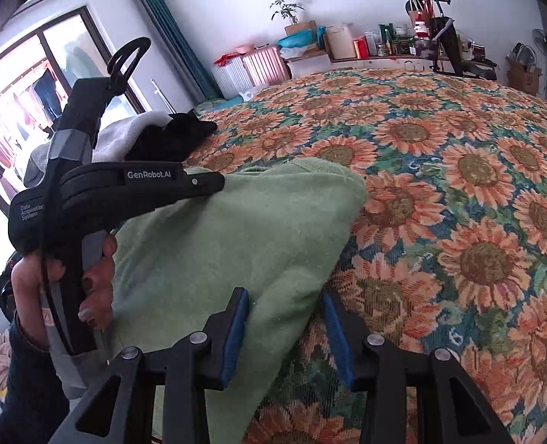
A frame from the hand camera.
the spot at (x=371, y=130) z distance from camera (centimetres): 23
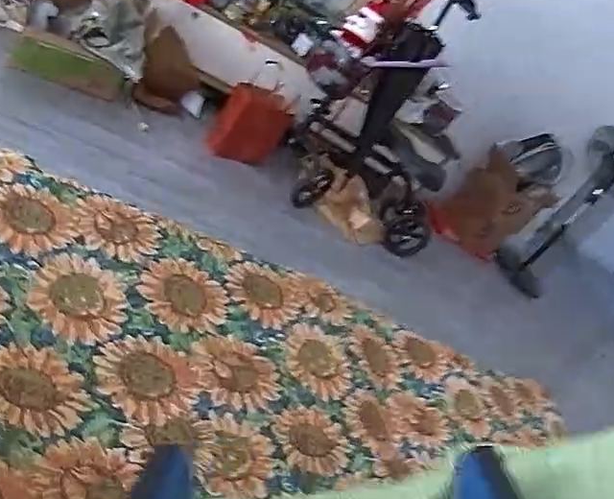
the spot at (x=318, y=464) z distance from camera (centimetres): 47
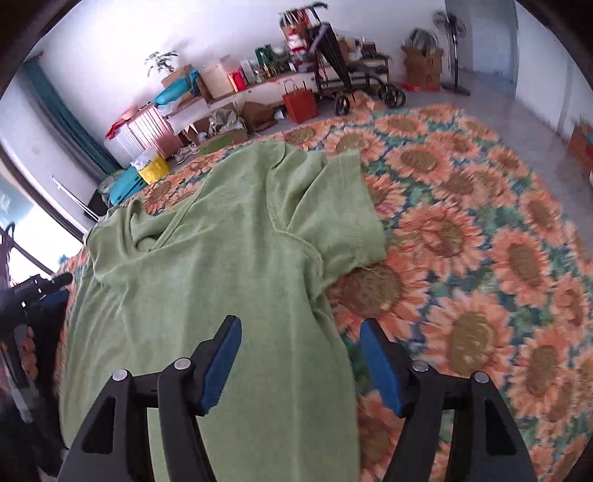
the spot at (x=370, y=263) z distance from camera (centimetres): 16
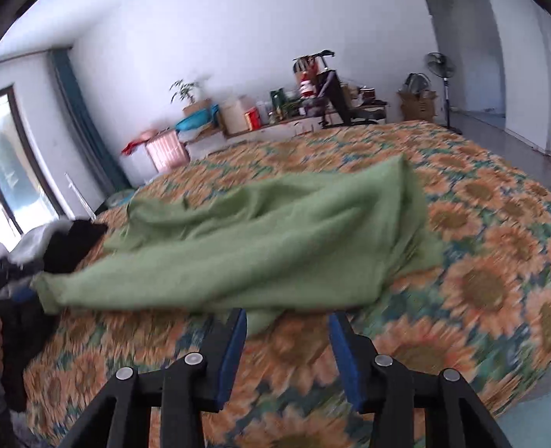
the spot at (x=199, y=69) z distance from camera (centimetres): 203
